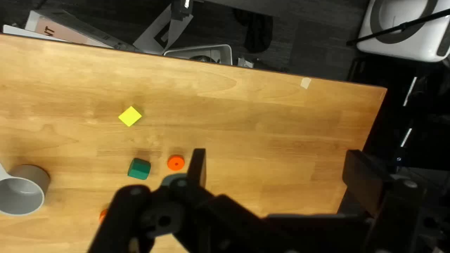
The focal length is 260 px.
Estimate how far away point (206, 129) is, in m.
0.589
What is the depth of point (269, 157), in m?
0.668
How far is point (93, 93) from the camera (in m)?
0.495
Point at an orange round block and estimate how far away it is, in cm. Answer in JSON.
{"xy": [175, 162], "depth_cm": 57.6}
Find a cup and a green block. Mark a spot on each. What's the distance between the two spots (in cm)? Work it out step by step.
Cup: at (18, 201), depth: about 50.7 cm
Green block: at (139, 166), depth: about 54.5 cm
Gap in the image plane: about 23.5 cm
Depth gap = 54.5 - 50.7 = 3.8 cm
Straight-line distance = sqrt(gap in the image plane^2 + depth gap^2) = sqrt(23.5^2 + 3.8^2) = 23.8 cm
